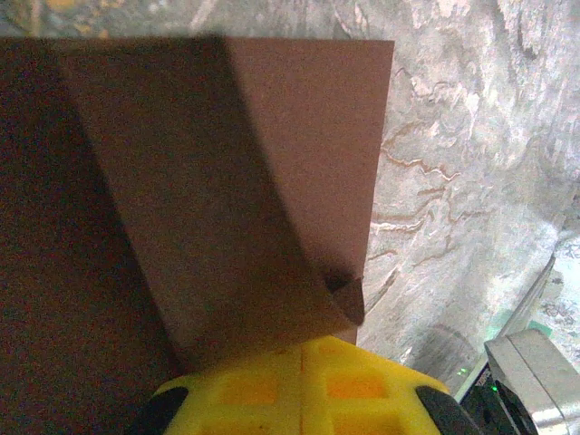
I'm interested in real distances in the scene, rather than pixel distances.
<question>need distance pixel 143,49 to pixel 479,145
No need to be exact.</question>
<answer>approximately 5 in</answer>
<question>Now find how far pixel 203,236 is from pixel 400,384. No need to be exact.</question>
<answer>approximately 2 in</answer>
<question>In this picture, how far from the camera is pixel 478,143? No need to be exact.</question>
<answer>approximately 6 in</answer>
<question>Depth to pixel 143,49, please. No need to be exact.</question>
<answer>approximately 2 in</answer>
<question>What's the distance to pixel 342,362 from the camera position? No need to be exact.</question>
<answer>approximately 3 in</answer>
